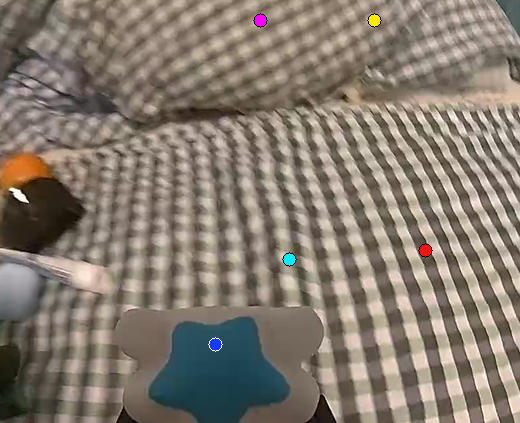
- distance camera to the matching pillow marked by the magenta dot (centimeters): 34.0
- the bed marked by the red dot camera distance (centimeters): 27.0
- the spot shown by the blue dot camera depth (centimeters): 8.6
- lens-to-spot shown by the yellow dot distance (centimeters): 36.8
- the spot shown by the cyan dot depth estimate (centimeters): 26.2
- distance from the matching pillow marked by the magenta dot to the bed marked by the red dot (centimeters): 23.9
